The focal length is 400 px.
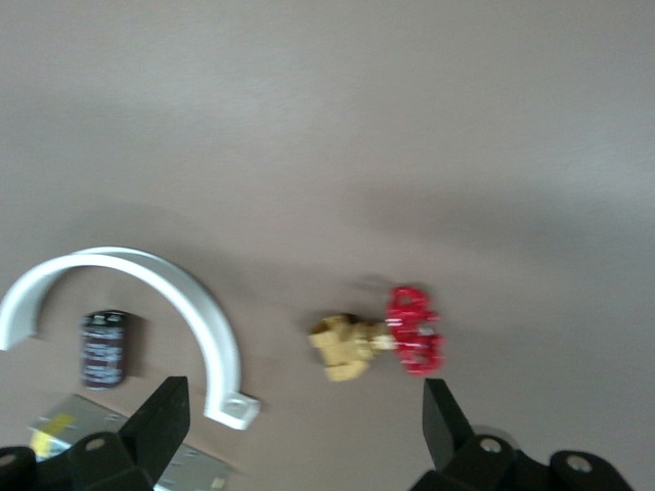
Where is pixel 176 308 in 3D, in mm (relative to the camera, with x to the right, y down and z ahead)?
(-105, 40, 270)

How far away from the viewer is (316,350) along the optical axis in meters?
0.263

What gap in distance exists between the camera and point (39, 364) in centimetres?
29.5

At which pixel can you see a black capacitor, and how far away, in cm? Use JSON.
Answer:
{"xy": [105, 350], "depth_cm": 25.5}

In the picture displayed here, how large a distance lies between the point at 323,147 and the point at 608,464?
0.624 ft

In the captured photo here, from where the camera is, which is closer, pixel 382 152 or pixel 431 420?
pixel 431 420

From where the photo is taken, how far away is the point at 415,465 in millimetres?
276

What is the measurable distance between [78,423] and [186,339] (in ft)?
0.331

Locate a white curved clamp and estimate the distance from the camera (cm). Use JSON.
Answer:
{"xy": [195, 309], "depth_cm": 24.3}

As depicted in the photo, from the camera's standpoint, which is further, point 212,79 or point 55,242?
point 55,242

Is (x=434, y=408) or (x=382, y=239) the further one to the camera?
(x=382, y=239)

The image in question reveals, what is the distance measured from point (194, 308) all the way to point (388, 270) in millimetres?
121

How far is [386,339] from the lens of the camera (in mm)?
232

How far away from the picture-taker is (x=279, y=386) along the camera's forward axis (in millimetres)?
274

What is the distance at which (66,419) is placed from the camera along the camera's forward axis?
0.278m

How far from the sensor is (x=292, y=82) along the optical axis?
0.739 ft

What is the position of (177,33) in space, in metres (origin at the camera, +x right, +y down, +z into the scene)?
(-0.088, -0.125, 0.227)

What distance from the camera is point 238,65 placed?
0.744 feet

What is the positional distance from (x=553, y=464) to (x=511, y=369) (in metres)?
0.167

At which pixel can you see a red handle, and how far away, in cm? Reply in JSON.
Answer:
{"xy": [415, 335], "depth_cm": 21.3}
